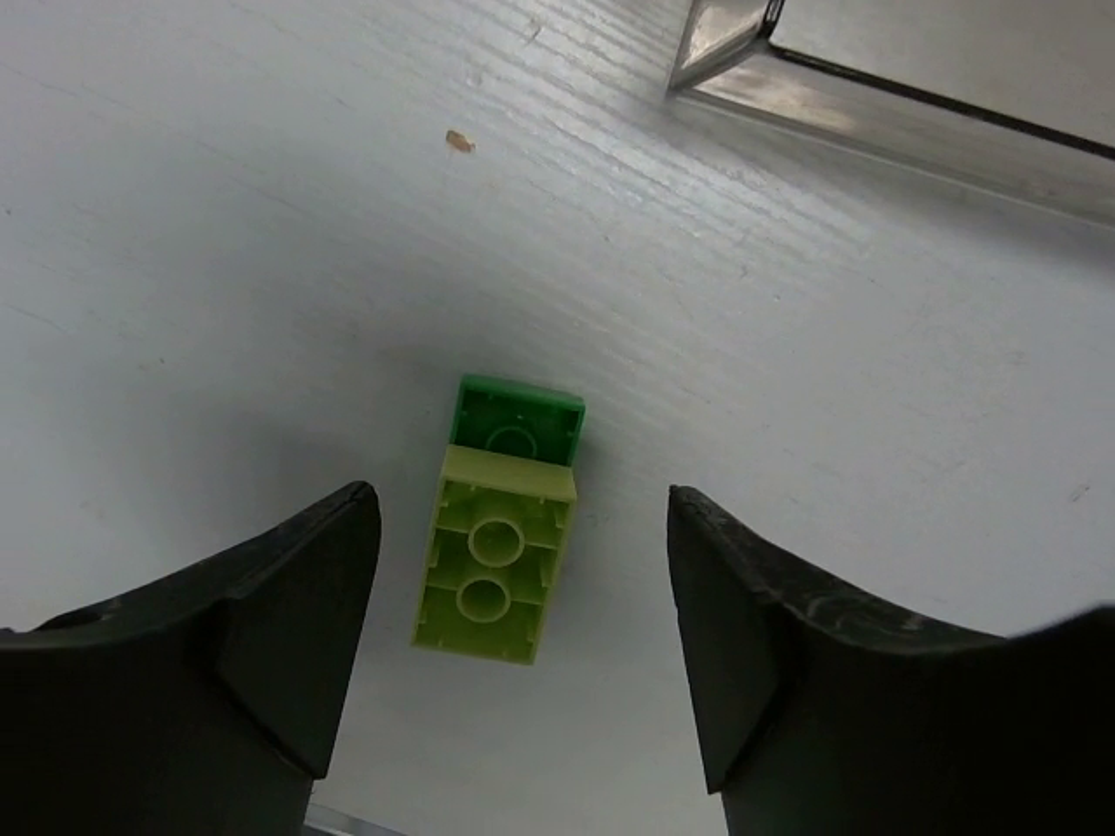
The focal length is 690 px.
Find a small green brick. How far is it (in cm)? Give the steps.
Position in the image: (506, 505)
Endpoints: (476, 656), (513, 459)
Size in pixels = √((513 − 476)² + (656 − 459)²) = 200 px
True size ≈ 5.2 cm
Distance = focal length × true size ÷ size in pixels = 690 × 5.2 ÷ 200 = 17.9 cm
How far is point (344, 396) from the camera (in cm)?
18.2
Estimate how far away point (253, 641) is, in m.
0.087
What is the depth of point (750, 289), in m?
0.176
